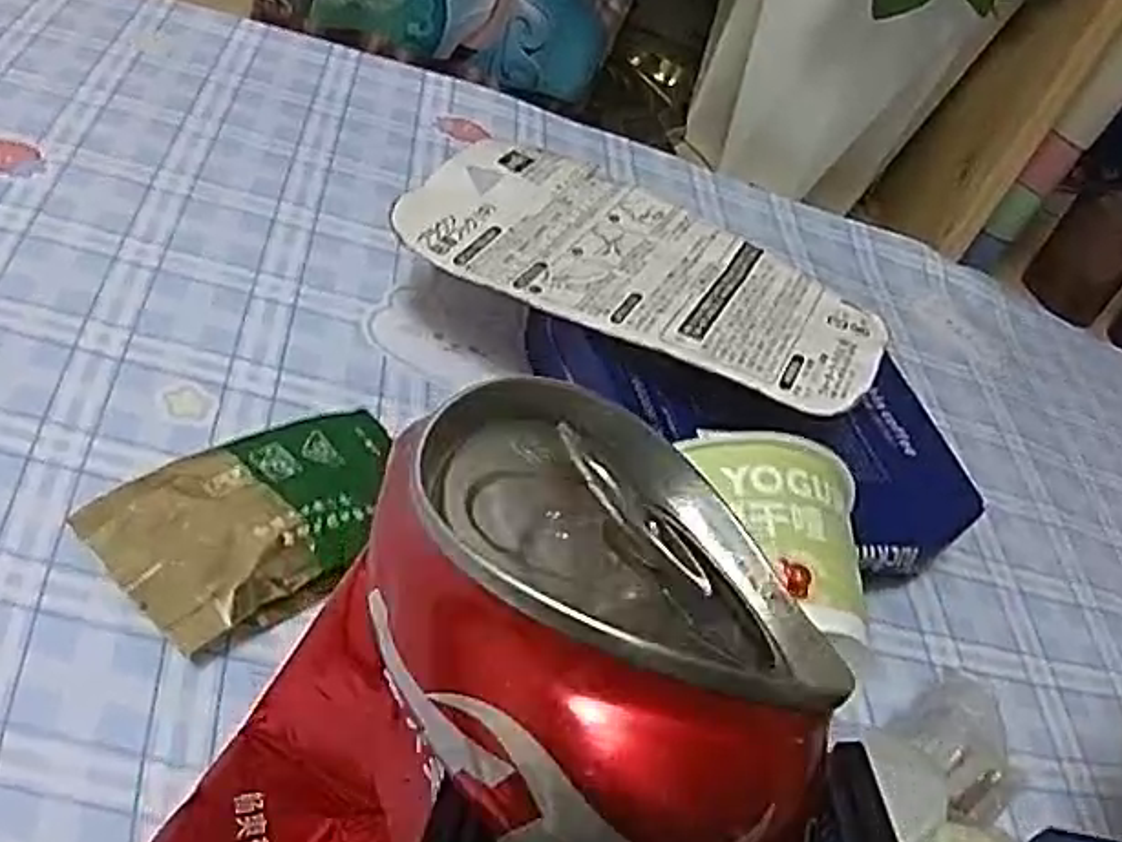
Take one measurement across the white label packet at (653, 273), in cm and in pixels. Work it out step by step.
Real span ~ 16.8 cm
Edge pixels: (424, 182), (879, 364)
Apparent span = sqrt((879 - 424)**2 + (364 - 182)**2) = 490 px
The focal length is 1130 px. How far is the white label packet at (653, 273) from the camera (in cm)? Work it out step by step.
Depth = focal length * real span / apparent span = 1130 * 16.8 / 490 = 38.7 cm
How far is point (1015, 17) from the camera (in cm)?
63.7
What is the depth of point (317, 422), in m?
0.34
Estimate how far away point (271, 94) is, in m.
0.48
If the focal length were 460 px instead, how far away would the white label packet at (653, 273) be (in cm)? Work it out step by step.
Depth = focal length * real span / apparent span = 460 * 16.8 / 490 = 15.8 cm
